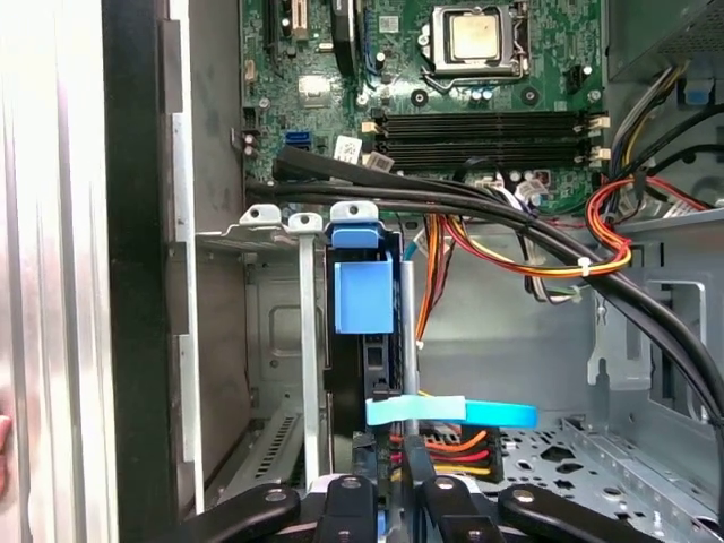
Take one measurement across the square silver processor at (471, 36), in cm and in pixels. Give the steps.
True size ≈ 3.3 cm
Edge pixels: (450, 37), (499, 35)
Apparent size = √((499 - 450)² + (37 - 35)²) = 49 px
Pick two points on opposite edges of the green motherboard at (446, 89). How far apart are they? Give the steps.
True size ≈ 24.4 cm
Edge pixels: (243, 89), (602, 89)
Apparent size = 602 - 243 = 359 px
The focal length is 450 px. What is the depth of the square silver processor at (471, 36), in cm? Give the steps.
Depth = focal length × true size / apparent size = 450 × 3.3 / 49 = 30.3 cm
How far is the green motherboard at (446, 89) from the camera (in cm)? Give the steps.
Depth = focal length × true size / apparent size = 450 × 24.4 / 359 = 30.6 cm
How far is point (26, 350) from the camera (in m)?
0.324
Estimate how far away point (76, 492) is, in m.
0.328
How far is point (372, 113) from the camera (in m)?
0.295
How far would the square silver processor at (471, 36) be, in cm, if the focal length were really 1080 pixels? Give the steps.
Depth = focal length × true size / apparent size = 1080 × 3.3 / 49 = 72.7 cm
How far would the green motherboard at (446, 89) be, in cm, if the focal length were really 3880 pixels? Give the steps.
Depth = focal length × true size / apparent size = 3880 × 24.4 / 359 = 263.7 cm
